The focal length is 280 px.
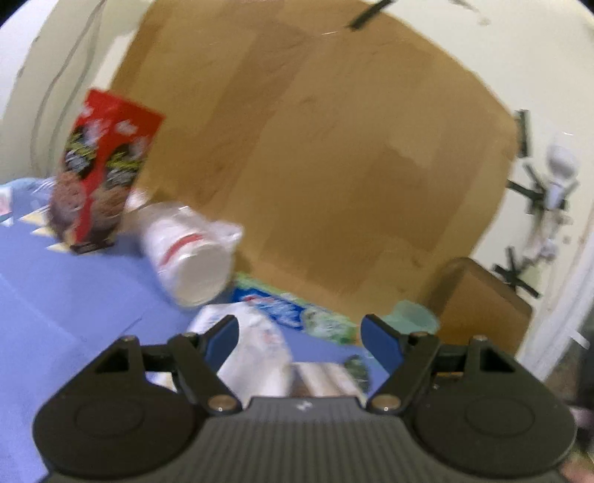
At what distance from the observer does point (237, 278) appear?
1.206 feet

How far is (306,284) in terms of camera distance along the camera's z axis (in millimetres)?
472

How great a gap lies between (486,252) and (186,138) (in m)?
0.599

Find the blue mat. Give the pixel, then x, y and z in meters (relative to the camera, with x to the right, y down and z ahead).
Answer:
(74, 297), at (-0.221, 0.041, 0.195)

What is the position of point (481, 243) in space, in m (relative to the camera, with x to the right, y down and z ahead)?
(0.356, -0.021, 0.471)

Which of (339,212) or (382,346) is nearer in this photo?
(382,346)

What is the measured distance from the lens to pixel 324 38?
349mm

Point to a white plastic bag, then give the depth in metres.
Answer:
[260,346], 0.188 metres

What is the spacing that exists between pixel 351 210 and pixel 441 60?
339 mm

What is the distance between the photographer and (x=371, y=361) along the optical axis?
15.93 inches

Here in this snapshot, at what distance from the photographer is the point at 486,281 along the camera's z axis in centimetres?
47.1

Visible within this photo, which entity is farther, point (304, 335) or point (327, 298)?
point (327, 298)

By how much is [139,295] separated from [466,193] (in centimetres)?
52.8

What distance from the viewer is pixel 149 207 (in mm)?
346

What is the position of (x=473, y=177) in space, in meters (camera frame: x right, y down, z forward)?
(0.310, -0.142, 0.423)

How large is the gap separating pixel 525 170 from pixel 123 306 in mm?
725

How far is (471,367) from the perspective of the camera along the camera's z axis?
6.7 centimetres

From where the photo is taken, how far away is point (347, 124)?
1.301 ft
